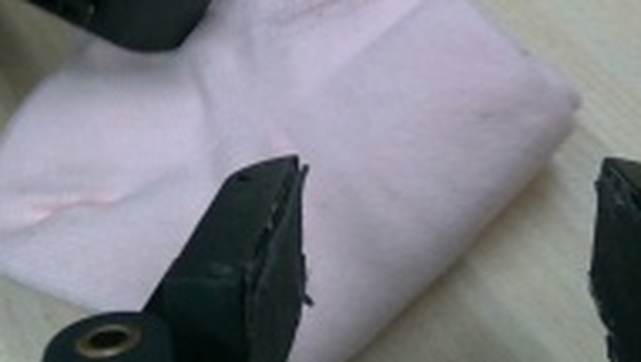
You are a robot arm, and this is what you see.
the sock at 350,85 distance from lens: 13 centimetres
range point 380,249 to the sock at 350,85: 3 centimetres
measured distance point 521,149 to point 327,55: 4 centimetres
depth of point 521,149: 12 centimetres
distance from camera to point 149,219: 11 centimetres
